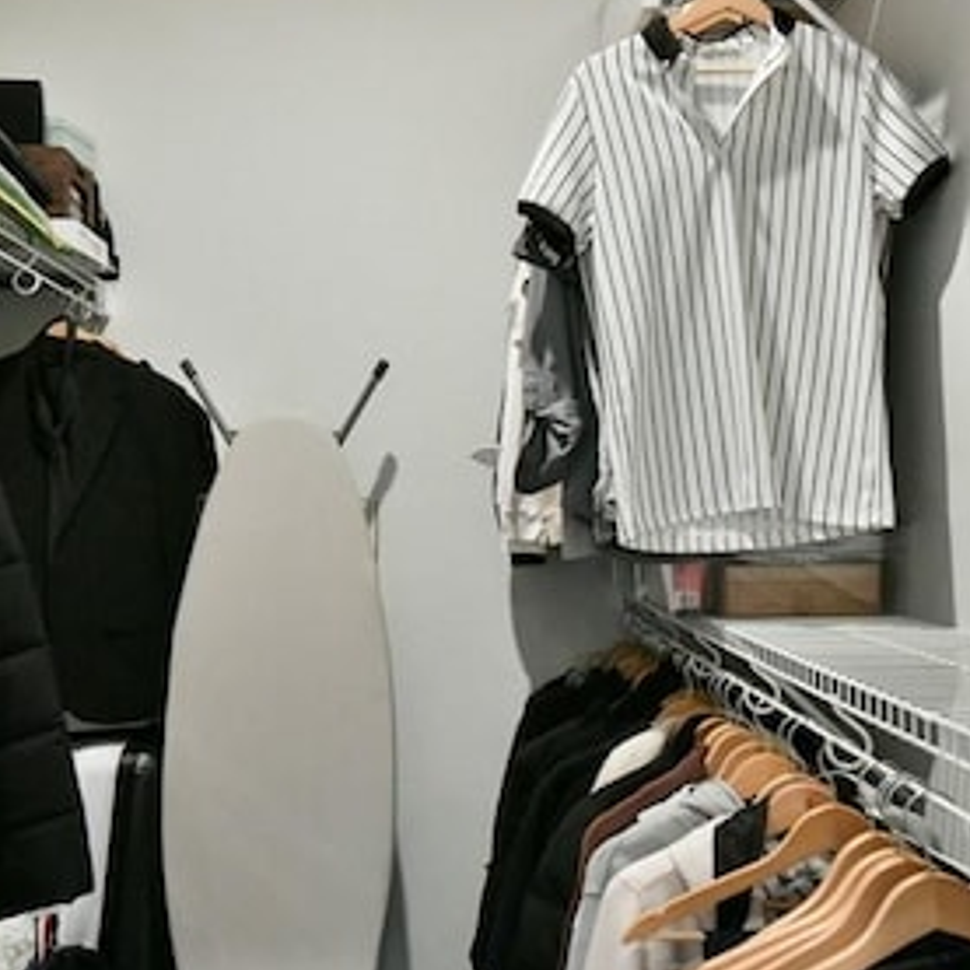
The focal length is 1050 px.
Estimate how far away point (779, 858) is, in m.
0.86
